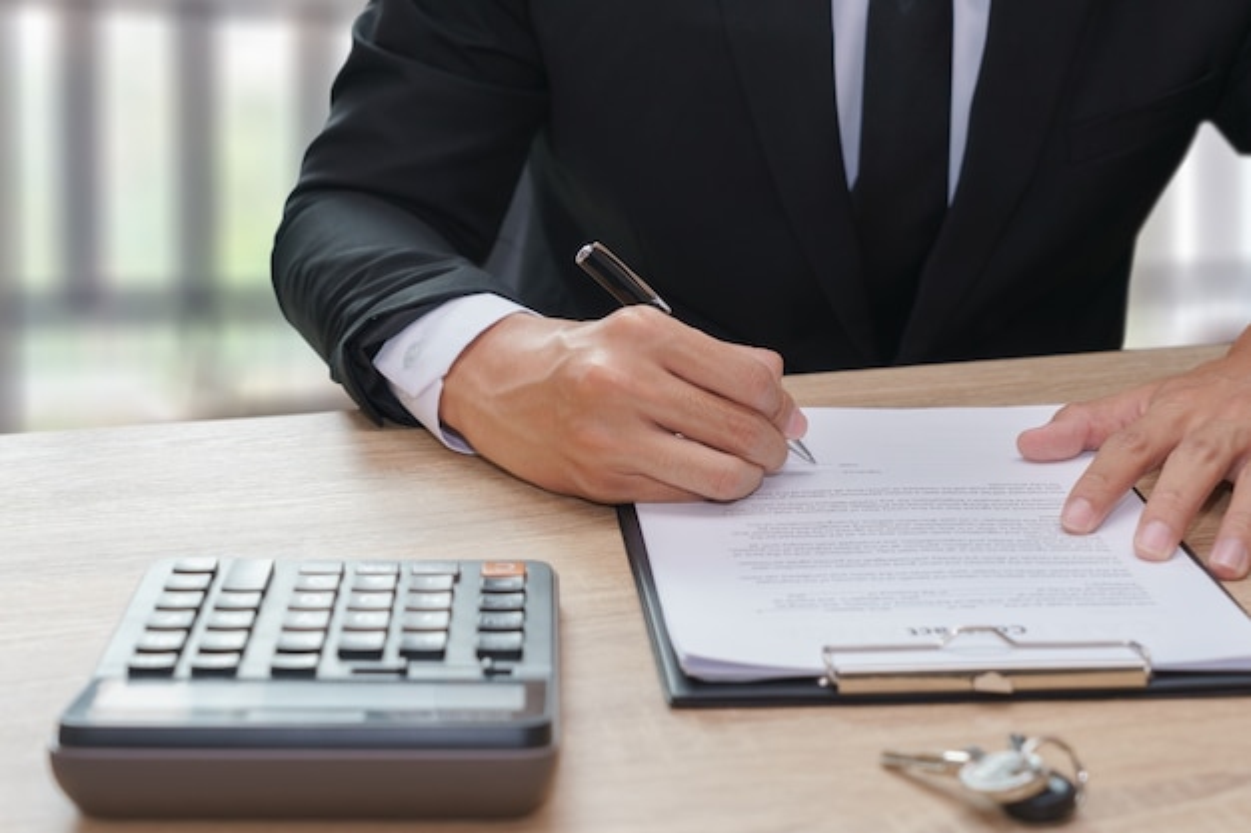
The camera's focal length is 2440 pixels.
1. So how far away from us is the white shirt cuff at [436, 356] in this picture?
974 millimetres.
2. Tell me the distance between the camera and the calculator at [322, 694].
697 millimetres.
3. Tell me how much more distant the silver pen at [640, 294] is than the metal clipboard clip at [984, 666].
240 millimetres.
